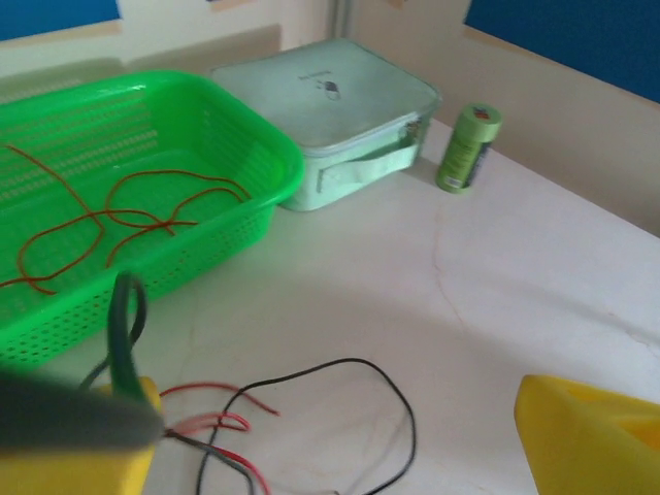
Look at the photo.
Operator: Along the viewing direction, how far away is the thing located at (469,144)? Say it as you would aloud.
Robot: Nineteen inches
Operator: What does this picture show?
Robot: A gripper with yellow fingers is over a white surface holding loose red and black wires, a green basket with red wires inside, a pale mint case with a handle, and a small green cylindrical container.
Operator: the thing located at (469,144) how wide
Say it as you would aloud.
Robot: Two inches
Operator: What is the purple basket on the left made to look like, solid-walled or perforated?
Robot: The basket is actually green, and its walls are perforated.
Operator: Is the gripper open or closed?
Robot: Open
